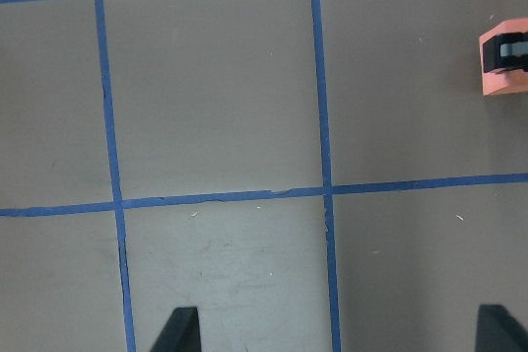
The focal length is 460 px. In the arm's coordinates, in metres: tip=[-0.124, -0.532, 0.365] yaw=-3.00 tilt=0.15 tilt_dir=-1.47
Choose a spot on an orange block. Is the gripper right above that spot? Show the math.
Orange block: at (511, 81)
Where the gripper would land: (320, 219)
Gap right in the picture ≈ 0.179 m
Gap up in the picture ≈ 0.136 m
Picture right, in the arm's axes = (cos(yaw), sin(yaw)) = (cos(-3.00), sin(-3.00)) = (-0.990, -0.141)
Picture up, in the arm's axes = (-sin(yaw), cos(yaw)) = (0.141, -0.990)
Move = gap right × picture right + gap up × picture up = 0.179 × (-0.990, -0.141) + 0.136 × (0.141, -0.990) = (-0.158, -0.160) m
Target = tip + move = (-0.124, -0.532) + (-0.158, -0.160) = (-0.282, -0.692) m
Distance to move = √((-0.158)² + (-0.160)²) = 0.225 m
Lined up (within 0.02 m)? 0.225 ≥ 0.02, so no
